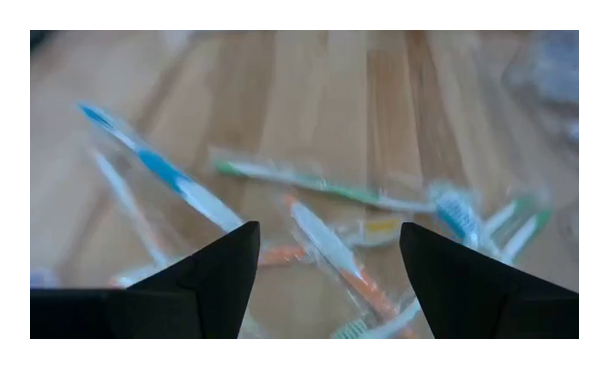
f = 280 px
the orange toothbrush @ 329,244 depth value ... 181 mm.
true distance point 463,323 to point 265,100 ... 228 mm.
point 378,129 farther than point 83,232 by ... 60 mm.
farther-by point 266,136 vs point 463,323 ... 160 mm.
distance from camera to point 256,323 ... 158 mm.
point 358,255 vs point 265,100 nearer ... Point 358,255.
